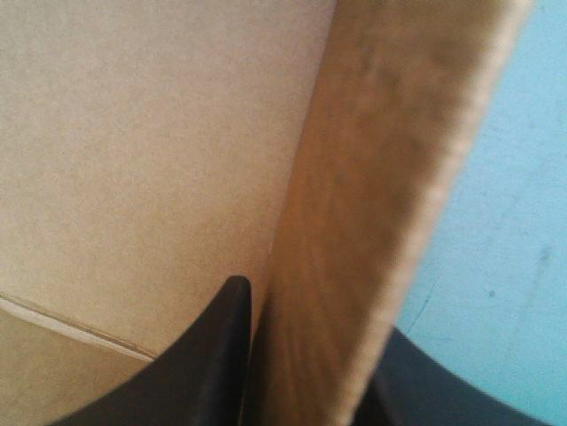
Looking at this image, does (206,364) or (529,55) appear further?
(529,55)

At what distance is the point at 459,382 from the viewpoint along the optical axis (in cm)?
7.1

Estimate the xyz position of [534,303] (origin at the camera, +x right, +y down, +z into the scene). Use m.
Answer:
(0.149, 0.066, 0.262)

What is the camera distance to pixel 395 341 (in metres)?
0.088

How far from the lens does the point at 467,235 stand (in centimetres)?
26.7

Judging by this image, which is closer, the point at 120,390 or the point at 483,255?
the point at 120,390

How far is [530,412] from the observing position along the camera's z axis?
262mm

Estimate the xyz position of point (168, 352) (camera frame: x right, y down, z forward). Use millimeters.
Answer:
(-21, 29, 80)

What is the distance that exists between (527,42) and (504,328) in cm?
17.2

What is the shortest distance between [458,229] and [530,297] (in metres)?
0.057

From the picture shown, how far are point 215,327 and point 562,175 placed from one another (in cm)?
25.1

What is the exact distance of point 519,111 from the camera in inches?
10.41

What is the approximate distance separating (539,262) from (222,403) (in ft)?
0.809

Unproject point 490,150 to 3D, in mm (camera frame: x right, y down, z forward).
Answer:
(125, -25, 266)

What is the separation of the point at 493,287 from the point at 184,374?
0.240 metres

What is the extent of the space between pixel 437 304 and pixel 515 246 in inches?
2.28

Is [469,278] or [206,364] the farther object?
[469,278]

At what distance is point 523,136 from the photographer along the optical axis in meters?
0.264

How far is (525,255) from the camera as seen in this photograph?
26.3 centimetres

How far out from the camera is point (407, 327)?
27.1 cm

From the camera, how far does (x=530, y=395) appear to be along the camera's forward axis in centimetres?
26.2
